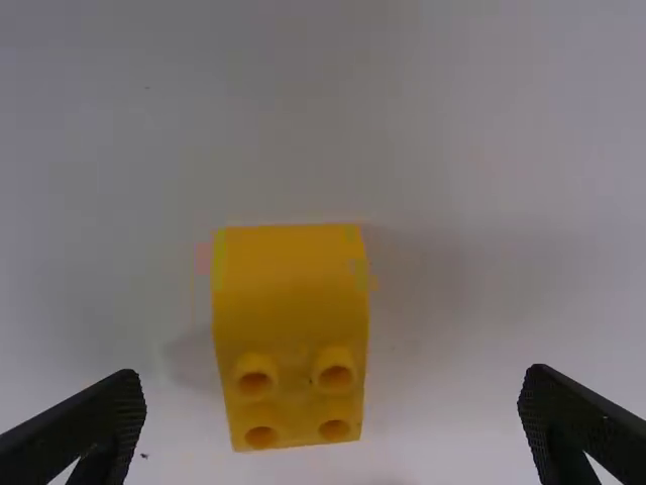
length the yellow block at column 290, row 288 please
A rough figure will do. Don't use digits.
five centimetres
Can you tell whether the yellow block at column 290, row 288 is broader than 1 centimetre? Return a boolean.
true
